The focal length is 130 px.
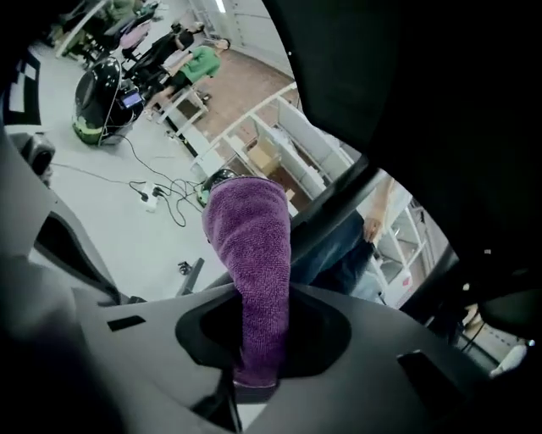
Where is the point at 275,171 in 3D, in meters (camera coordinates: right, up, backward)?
(0.121, 0.725, -1.969)

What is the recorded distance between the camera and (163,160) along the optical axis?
0.927 m

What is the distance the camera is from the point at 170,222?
23.32 inches

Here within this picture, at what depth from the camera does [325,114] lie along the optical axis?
0.499 feet

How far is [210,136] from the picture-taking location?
6.538 ft

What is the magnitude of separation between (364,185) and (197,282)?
65.1 cm

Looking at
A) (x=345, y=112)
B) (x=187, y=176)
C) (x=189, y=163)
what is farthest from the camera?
(x=189, y=163)

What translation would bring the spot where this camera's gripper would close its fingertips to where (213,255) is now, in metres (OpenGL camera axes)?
(-0.327, -0.183, -0.634)

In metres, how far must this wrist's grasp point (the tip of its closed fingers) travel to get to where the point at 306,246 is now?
0.074

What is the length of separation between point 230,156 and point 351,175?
7.230ft

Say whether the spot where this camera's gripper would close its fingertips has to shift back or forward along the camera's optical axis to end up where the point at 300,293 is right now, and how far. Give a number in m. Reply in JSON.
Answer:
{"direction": "back", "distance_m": 0.032}

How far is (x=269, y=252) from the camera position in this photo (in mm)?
82

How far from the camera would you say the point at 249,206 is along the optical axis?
9.9 cm

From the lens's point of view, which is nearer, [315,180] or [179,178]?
[179,178]

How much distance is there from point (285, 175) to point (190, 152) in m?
1.757

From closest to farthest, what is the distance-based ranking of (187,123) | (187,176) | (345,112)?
(345,112) → (187,176) → (187,123)

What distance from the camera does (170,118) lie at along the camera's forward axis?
6.403 ft

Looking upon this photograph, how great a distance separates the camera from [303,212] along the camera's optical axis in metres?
0.169

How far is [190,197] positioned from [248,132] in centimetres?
166.2

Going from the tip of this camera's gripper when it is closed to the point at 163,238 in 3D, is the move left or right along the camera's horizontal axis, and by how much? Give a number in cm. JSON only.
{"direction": "left", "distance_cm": 47.0}

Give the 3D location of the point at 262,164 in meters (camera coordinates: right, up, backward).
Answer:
(-0.058, 0.521, -1.199)

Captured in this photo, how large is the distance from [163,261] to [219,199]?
525 millimetres

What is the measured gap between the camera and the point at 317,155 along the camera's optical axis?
5.583ft

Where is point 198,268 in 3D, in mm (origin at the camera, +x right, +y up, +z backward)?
(-255, -188, -421)

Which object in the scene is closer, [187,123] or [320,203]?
[320,203]

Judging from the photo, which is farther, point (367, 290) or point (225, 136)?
point (225, 136)

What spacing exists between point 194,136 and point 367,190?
2818 mm
